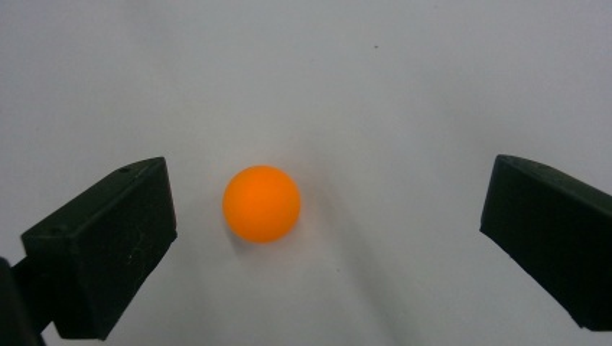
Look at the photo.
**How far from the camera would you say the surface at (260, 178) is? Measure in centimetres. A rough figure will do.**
~15 cm.

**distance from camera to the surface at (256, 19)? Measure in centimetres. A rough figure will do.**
~23 cm.

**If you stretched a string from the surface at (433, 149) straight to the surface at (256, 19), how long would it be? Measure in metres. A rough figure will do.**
~0.15 m.

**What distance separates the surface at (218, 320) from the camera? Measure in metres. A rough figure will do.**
~0.16 m.

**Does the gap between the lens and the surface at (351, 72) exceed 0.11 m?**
Yes.

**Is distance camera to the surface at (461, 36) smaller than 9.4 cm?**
No.

